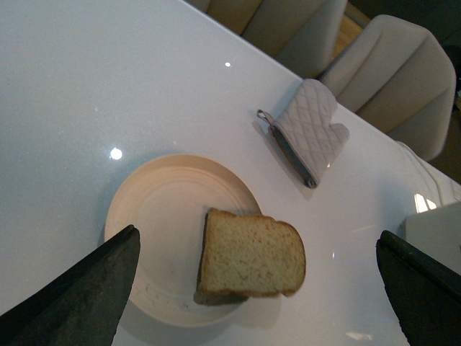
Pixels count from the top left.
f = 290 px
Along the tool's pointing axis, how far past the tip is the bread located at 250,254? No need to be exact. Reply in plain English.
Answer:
Looking down the gripper's axis, the fingertips are behind the bread located at 250,254 by 19 centimeters.
